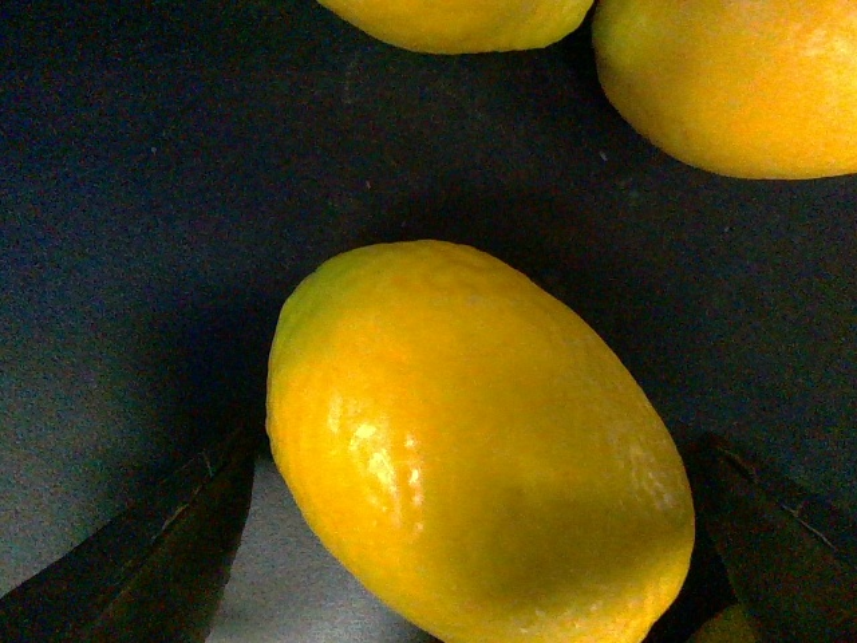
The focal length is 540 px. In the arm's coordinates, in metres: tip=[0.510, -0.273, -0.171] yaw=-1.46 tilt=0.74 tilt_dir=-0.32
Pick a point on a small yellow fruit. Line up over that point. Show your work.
Small yellow fruit: at (472, 452)
Going straight down, the gripper lands at: (470, 447)
Gap right in the image ≈ -0.015 m
Gap up in the image ≈ 0.002 m
Image right, in the arm's axes = (cos(yaw), sin(yaw)) = (cos(-1.46), sin(-1.46)) = (0.111, -0.994)
Image up, in the arm's axes = (-sin(yaw), cos(yaw)) = (0.994, 0.111)
Move = gap right * image right + gap up * image up = -0.015 * (0.111, -0.994) + 0.002 * (0.994, 0.111) = (0.000, 0.015) m
Target = tip + move = (0.510, -0.273) + (0.000, 0.015) = (0.510, -0.258) m
Distance to move = sqrt(0.000^2 + 0.015^2) = 0.015 m
Lined up before moving (within 0.02 m)? 0.015 < 0.02, so yes
